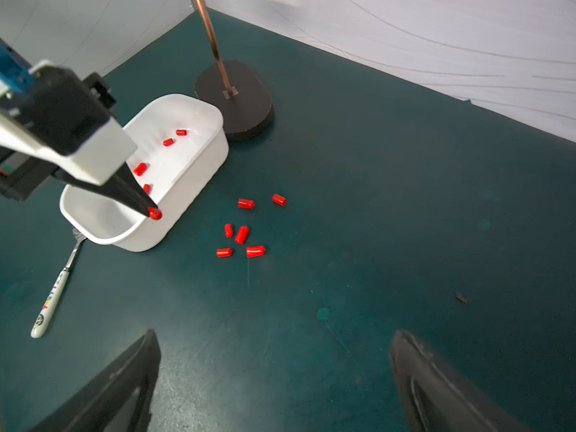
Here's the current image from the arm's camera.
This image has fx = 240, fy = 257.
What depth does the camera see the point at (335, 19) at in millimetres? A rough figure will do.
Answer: The camera is 485 millimetres from the point at (335, 19).
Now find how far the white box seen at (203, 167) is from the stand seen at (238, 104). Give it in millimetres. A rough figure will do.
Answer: My estimate is 162 millimetres.
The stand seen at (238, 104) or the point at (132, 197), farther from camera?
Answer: The stand seen at (238, 104) sits farther back.
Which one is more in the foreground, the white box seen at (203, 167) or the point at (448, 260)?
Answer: The point at (448, 260) is closer.
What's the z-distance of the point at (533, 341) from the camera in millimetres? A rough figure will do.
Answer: Around 264 millimetres.
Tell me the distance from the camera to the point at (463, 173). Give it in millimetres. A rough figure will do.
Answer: The camera is 363 millimetres from the point at (463, 173).
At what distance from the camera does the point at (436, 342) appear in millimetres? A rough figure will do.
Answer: It's 269 millimetres away.
